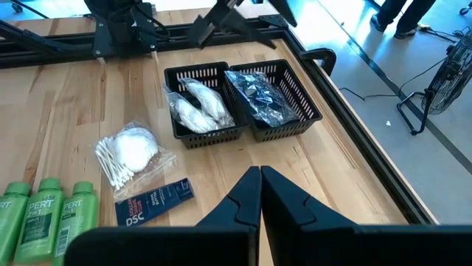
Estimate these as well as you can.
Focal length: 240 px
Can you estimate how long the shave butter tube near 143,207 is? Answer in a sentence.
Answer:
It comes to about 10.2 centimeters.
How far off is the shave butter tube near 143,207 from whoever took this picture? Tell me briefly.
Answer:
30.9 centimeters.
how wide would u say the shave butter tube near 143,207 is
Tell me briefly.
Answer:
About 3.5 centimeters, judging by the image.
